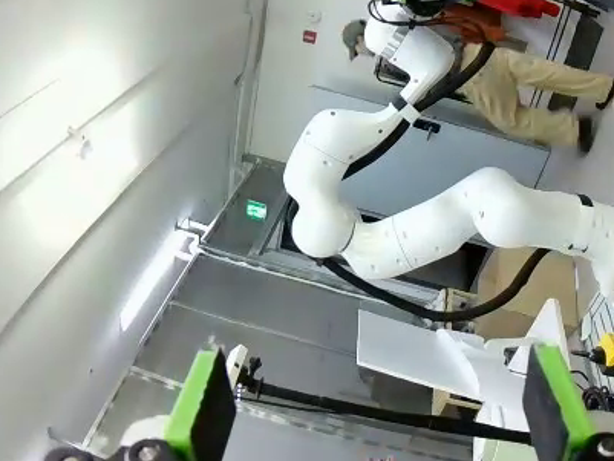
The camera is separated from the point at x=248, y=8 by 14.5 feet.
In camera coordinates, the point at x=225, y=80 has a depth of 14.5 feet.
Depth comparison of the point at x=118, y=270 and the point at x=42, y=256: the farther is the point at x=118, y=270.
The photo places the point at x=115, y=328 at a depth of 11.2 feet.
The Euclidean distance from the point at x=225, y=80 to the point at x=42, y=256 measures 8.3 feet.
Relative to the camera, the point at x=519, y=166 sits at a depth of 13.9 feet.
Relative to the camera, the point at x=535, y=287 sits at a depth of 9.7 feet.
